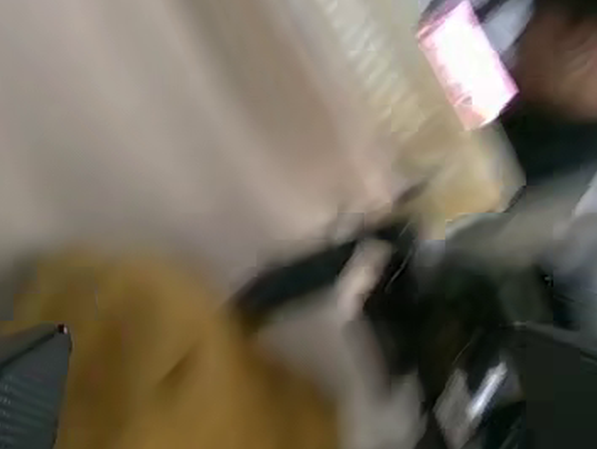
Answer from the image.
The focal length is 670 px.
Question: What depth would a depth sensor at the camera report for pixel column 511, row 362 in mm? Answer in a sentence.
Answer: In camera coordinates, pixel column 511, row 362 has a depth of 106 mm.

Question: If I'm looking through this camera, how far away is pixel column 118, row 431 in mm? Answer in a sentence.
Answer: From the look of it, pixel column 118, row 431 is 133 mm from the camera.

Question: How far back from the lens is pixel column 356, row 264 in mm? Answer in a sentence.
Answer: In this image, the depth of pixel column 356, row 264 is roughly 224 mm.

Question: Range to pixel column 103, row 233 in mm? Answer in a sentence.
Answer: The camera sees pixel column 103, row 233 at a depth of 198 mm.

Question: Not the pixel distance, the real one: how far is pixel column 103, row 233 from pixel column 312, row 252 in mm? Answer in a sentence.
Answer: Measured in 3D, the distance from pixel column 103, row 233 to pixel column 312, row 252 is 67 mm.

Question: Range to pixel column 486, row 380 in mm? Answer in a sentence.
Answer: From where the picture was taken, pixel column 486, row 380 is about 219 mm away.

